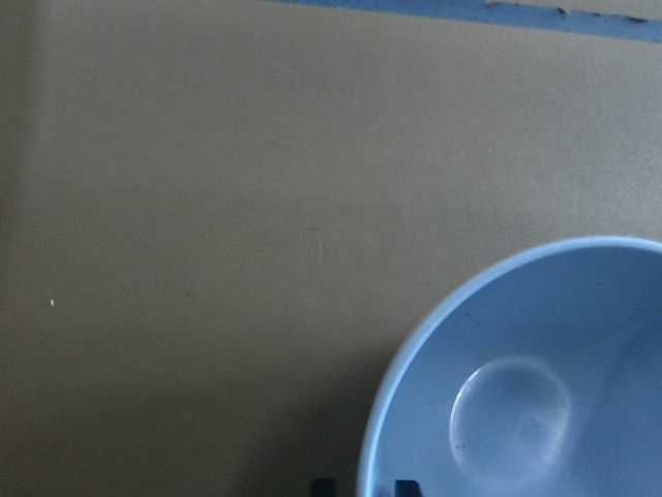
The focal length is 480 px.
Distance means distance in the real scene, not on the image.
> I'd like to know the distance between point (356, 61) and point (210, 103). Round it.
Measured in 3D, the distance from point (356, 61) to point (210, 103) is 6 centimetres.
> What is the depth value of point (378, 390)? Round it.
From the lens, point (378, 390) is about 18 centimetres away.
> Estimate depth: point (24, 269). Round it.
Point (24, 269) lies at roughly 18 centimetres from the camera.
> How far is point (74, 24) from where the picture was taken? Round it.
Seen from the camera, point (74, 24) lies at a depth of 18 centimetres.
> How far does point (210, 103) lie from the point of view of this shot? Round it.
The depth at point (210, 103) is 19 centimetres.
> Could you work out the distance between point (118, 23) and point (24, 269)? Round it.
Measured point to point, point (118, 23) and point (24, 269) are 10 centimetres apart.
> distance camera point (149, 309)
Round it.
Point (149, 309) appears at a camera distance of 18 centimetres.
